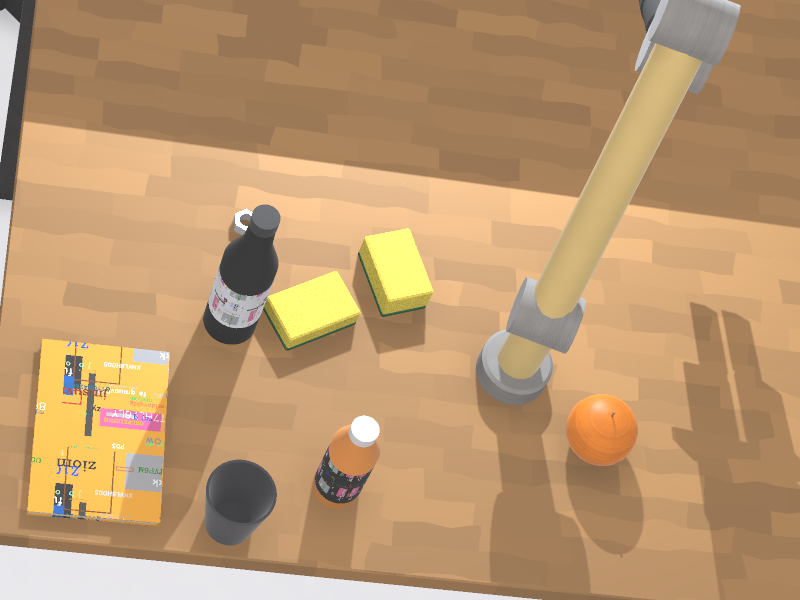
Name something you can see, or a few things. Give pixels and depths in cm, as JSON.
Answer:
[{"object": "book", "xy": [99, 433], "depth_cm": 237.2}, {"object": "bottle", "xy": [347, 463], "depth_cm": 231.2}]

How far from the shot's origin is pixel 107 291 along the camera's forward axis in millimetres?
2466

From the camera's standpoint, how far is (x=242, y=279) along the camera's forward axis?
234.7cm

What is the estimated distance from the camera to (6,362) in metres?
2.397

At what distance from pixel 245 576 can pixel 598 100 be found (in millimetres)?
951

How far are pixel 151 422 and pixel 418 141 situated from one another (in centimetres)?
50.7

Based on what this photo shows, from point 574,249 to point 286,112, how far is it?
48.0cm

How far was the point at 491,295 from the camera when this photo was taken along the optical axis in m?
2.579

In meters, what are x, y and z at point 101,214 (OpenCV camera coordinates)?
(-0.337, -0.096, 2.511)

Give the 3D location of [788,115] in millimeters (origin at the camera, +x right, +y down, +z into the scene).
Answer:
(490, -233, 2807)

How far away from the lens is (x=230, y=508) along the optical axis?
2372mm

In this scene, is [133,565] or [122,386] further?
[133,565]

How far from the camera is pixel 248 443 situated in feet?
7.933

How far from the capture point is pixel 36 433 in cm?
235.5

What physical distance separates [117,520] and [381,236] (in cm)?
45.5

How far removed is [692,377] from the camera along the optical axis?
258.9 cm

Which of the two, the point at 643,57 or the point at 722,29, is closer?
the point at 722,29

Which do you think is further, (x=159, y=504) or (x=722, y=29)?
(x=159, y=504)
